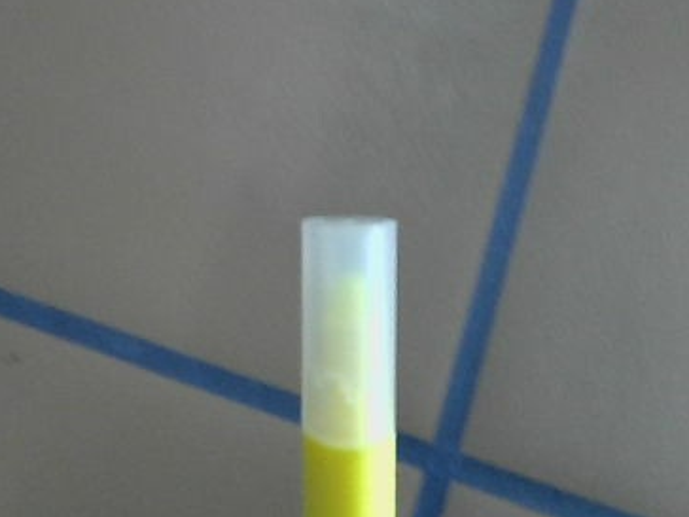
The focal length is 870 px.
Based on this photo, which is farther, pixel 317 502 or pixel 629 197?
pixel 629 197

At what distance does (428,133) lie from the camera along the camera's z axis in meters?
0.401

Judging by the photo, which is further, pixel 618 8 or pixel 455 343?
pixel 618 8

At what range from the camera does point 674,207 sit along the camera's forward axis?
1.291 ft

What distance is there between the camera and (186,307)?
375 millimetres

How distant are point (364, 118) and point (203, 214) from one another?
8.6 cm

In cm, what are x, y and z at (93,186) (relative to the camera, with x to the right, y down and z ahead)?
(-11.3, -3.2, 38.7)

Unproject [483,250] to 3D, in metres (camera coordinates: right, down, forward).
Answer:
(0.060, -0.004, 0.388)

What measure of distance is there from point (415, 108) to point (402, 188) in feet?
0.129

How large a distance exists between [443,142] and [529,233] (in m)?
0.055

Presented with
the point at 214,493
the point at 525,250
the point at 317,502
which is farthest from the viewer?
the point at 525,250

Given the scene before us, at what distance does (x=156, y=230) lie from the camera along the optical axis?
0.384 m

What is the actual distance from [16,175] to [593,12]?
277mm

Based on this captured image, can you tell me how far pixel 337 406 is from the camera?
0.129 m

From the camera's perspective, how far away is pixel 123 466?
358mm

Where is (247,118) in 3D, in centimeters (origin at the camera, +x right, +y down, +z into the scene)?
(-4.5, -6.5, 40.0)

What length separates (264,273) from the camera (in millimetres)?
382

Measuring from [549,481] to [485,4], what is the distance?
21.5 centimetres

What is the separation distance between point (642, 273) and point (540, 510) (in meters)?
0.108

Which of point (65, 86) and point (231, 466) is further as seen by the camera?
point (65, 86)

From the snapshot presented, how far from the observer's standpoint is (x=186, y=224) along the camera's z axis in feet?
1.264

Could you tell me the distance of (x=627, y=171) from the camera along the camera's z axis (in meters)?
0.397

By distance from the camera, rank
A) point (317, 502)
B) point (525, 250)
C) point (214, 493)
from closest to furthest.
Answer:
point (317, 502), point (214, 493), point (525, 250)
